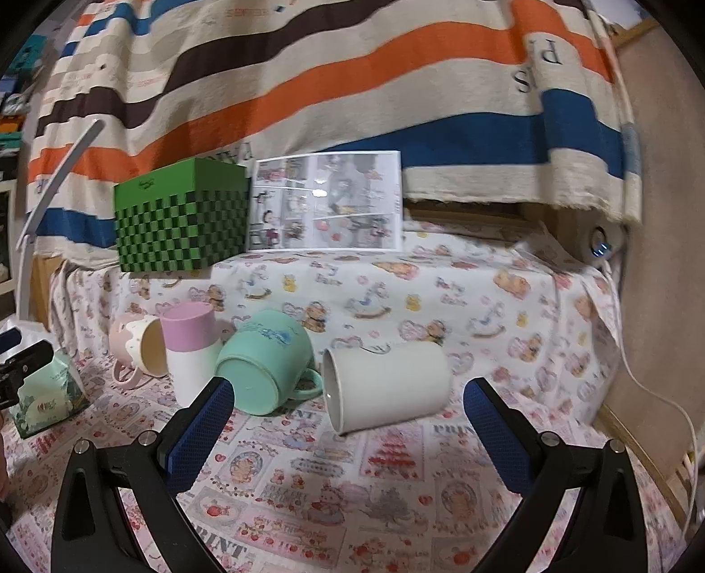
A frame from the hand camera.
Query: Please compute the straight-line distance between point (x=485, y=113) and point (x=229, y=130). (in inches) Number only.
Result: 14.7
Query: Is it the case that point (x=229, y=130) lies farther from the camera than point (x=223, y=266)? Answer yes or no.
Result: Yes
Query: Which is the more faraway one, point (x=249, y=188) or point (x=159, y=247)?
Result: point (x=249, y=188)
